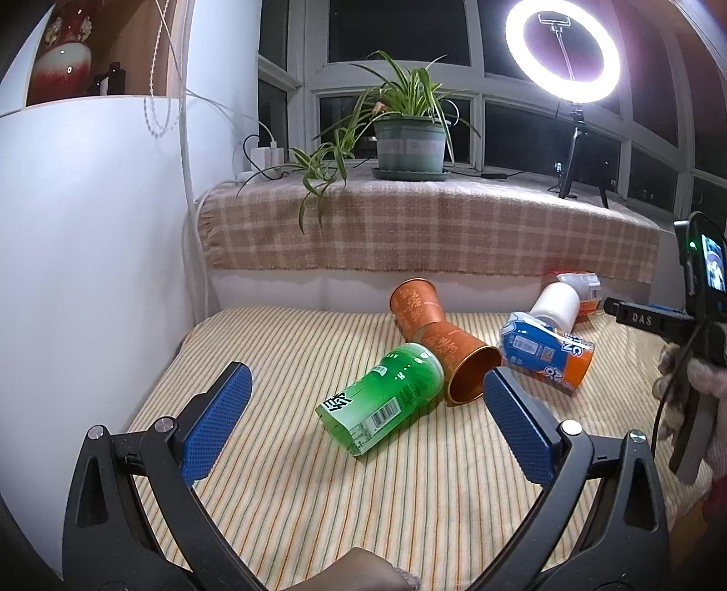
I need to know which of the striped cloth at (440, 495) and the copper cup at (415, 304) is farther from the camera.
copper cup
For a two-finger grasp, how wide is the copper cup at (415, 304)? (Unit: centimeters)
6.3
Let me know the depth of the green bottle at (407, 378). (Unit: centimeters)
23.9
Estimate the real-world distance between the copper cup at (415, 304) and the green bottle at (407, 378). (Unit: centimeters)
13.3
